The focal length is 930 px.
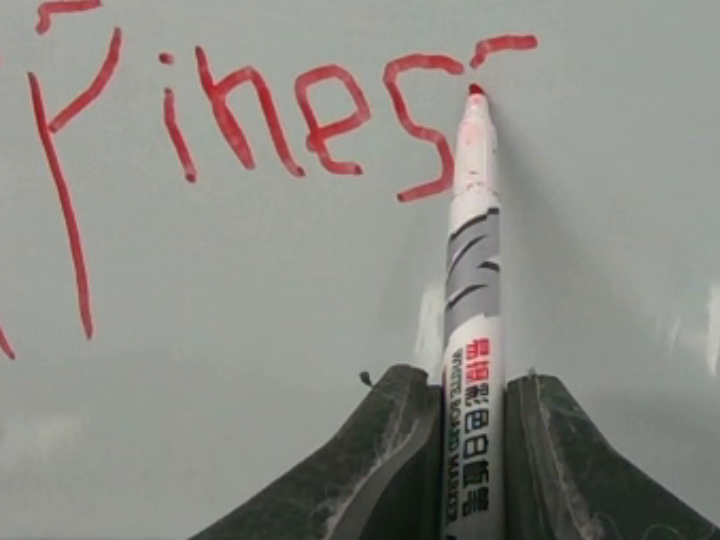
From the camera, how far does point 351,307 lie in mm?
219

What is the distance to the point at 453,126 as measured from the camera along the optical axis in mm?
199

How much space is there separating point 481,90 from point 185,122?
0.225 ft

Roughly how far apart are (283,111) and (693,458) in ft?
0.40

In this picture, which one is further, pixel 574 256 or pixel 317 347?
pixel 317 347

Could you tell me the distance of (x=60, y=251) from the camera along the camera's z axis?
237 millimetres

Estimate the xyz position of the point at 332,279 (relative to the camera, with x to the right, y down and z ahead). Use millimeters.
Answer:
(-6, 2, 218)

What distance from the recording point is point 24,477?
26.3cm

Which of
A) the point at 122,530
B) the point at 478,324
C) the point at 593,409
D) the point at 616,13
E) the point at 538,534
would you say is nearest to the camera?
the point at 538,534

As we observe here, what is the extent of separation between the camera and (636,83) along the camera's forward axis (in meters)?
0.18

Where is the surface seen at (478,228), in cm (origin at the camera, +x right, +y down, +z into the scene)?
(2.1, -0.7, 15.7)

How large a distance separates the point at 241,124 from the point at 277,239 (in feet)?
0.09

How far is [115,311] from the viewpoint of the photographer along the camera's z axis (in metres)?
0.24

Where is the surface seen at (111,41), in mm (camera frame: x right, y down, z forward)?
(-55, -51, 216)

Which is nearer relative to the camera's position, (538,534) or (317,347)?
(538,534)

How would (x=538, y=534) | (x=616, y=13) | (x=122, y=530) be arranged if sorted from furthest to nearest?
(x=122, y=530), (x=616, y=13), (x=538, y=534)

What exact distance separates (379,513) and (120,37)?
16.1cm

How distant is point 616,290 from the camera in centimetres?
19.8

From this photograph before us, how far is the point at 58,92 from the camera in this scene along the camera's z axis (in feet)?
0.73

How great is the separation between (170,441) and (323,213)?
0.08 metres

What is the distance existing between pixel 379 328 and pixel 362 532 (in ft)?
0.46

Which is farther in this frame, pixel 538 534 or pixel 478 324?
pixel 478 324

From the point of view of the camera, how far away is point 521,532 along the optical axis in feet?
0.33
